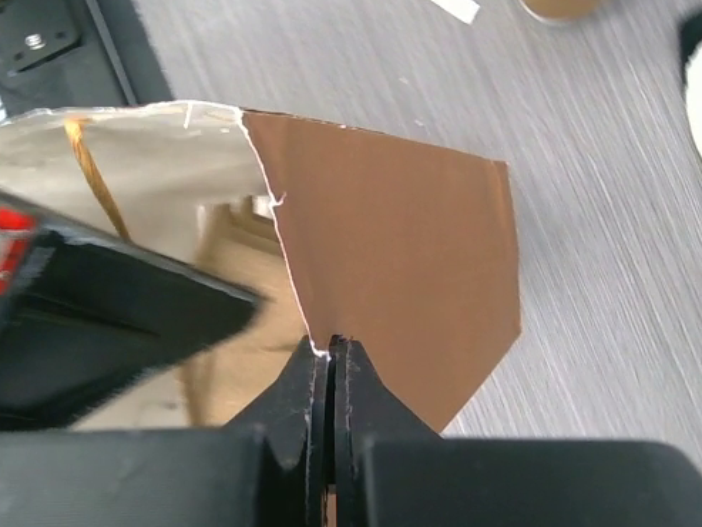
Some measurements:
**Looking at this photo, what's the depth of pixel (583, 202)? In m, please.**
The depth is 0.425 meters.

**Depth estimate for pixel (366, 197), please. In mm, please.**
Approximately 165 millimeters.

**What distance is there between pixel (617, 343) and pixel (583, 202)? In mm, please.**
Looks like 112 millimeters.

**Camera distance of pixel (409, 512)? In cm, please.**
Close to 3.2 centimeters.

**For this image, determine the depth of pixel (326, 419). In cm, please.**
Approximately 9.1 centimeters.

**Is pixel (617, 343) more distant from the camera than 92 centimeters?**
No.

